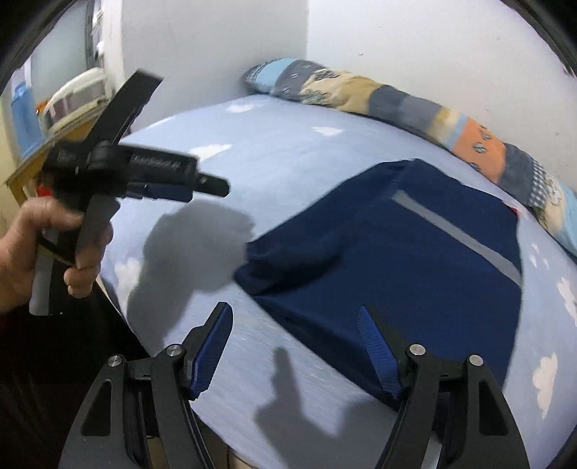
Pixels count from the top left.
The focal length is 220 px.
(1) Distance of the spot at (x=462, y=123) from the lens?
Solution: The depth is 42.1cm.
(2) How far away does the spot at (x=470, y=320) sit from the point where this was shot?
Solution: It's 13.8cm away.
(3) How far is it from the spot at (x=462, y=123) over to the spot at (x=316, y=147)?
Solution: Straight line: 47.1cm.
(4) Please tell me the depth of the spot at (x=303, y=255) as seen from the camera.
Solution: Roughly 16.7cm from the viewpoint.
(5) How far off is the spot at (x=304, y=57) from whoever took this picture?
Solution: Roughly 94.0cm from the viewpoint.
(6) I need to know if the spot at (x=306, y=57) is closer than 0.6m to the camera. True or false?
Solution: False.
